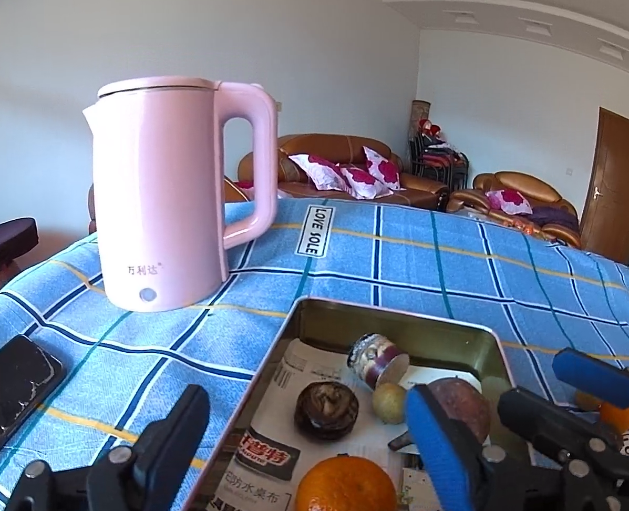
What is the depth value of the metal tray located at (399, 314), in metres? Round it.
Depth: 0.22 m.
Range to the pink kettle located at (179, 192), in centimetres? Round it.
I'd say 26 cm.
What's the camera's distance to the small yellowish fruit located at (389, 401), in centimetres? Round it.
Roughly 17 cm from the viewpoint.
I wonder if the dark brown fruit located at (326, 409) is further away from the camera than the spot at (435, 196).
No.
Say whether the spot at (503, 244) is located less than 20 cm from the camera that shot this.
No.
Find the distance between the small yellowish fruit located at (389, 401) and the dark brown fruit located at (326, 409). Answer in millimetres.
The distance is about 40 mm.
